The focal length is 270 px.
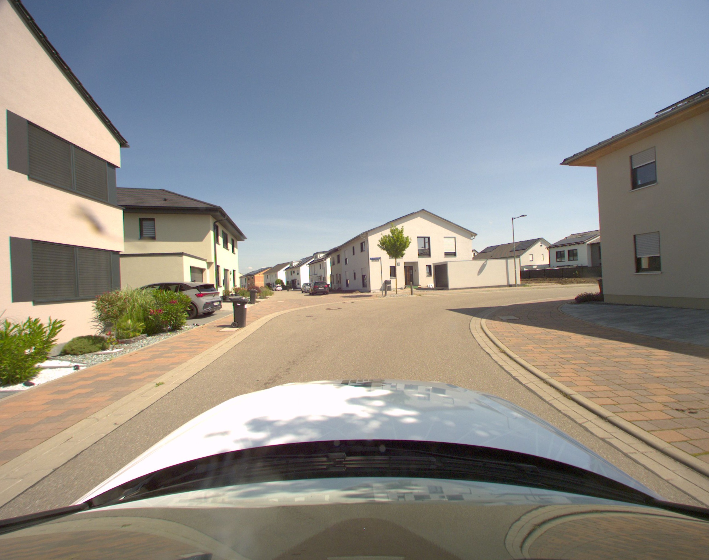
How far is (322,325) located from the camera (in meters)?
8.96

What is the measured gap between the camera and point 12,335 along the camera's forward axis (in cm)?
433

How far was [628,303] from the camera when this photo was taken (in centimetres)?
943

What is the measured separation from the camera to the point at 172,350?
5862 millimetres

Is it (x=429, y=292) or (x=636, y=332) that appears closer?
(x=636, y=332)

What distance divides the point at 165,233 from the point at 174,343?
12768 mm

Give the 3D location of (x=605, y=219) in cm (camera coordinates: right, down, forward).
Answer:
(933, -221, 1005)

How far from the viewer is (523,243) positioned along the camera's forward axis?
202 ft

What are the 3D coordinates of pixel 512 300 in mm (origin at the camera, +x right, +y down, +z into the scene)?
(8241, 1200, 14300)

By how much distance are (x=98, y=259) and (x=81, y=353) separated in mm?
3922

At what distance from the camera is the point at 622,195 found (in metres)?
9.48

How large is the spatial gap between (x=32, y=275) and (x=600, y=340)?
13.0m

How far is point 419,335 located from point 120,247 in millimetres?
10176

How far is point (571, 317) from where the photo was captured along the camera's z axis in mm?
8127

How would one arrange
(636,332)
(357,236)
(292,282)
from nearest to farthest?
(636,332) < (357,236) < (292,282)

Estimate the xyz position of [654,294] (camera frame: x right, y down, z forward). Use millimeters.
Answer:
(9726, 530, 8732)

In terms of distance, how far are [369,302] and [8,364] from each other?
13659 millimetres

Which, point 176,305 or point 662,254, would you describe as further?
point 662,254

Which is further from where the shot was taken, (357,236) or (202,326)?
(357,236)

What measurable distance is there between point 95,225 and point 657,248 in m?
17.8

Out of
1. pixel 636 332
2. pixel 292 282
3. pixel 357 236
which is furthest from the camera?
pixel 292 282

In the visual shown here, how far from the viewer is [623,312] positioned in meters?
7.97

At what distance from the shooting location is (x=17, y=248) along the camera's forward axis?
241 inches
